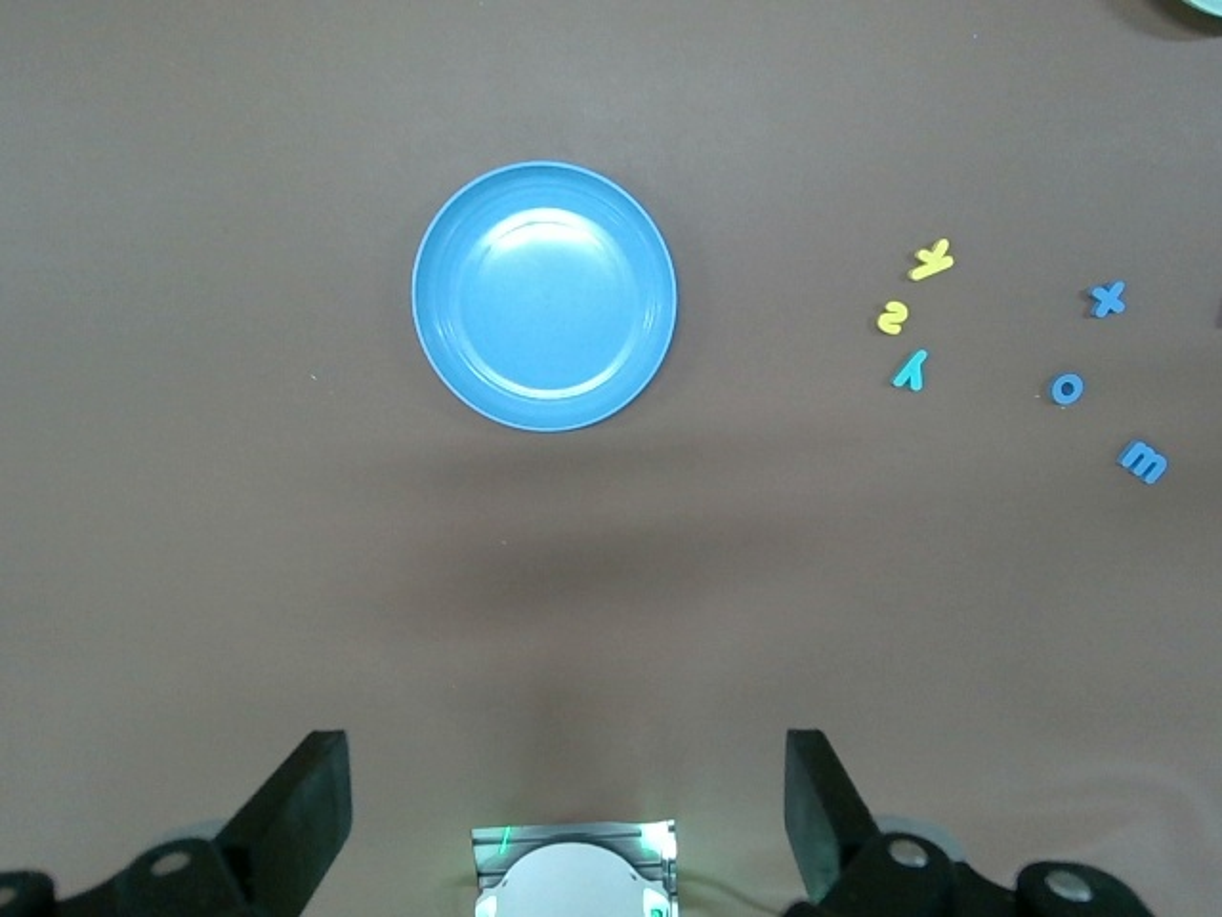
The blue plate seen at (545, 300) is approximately 8 inches in width.
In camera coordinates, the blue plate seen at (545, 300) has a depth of 22 inches.
